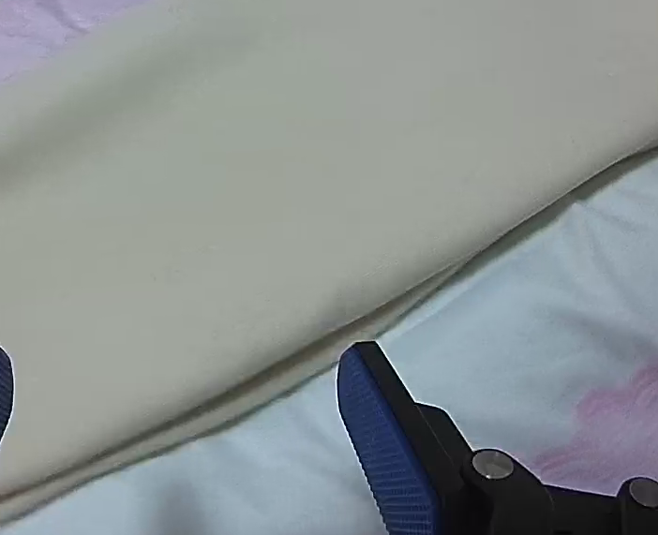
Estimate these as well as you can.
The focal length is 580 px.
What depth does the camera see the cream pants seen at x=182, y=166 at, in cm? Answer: 25.7 centimetres
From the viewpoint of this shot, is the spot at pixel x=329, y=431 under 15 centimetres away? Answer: No
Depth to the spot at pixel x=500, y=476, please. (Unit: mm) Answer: 83 millimetres
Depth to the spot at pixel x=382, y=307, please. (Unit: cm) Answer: 22.9 centimetres
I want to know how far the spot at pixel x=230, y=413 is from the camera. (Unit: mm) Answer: 214 millimetres
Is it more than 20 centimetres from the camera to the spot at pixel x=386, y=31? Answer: Yes
